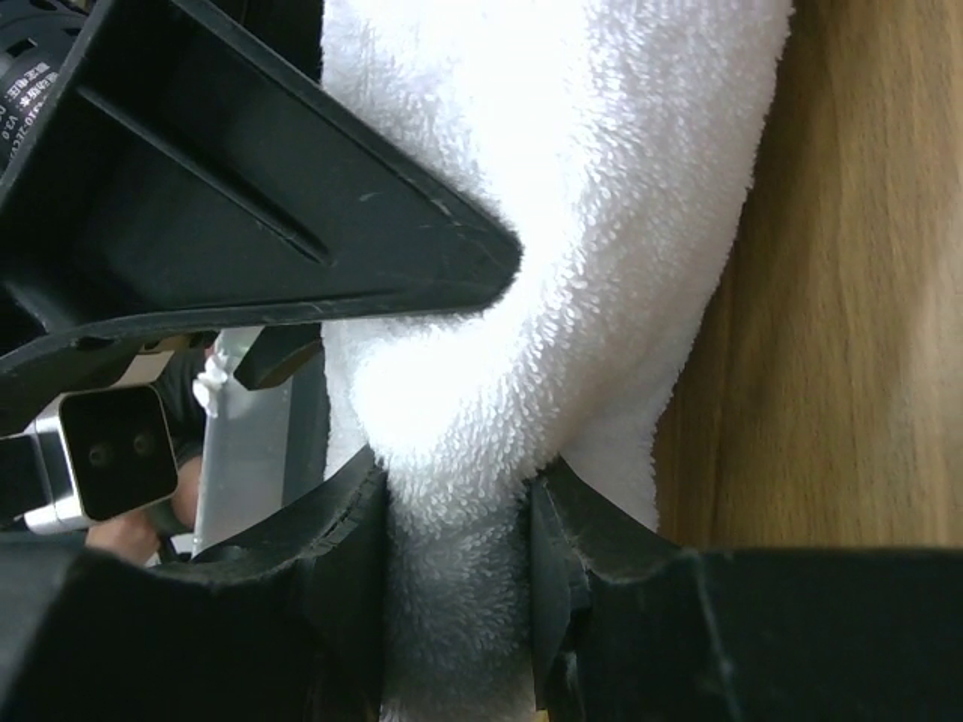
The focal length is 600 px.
In order to align with the towel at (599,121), should the arm translate left or right? Format: JSON -> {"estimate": "right"}
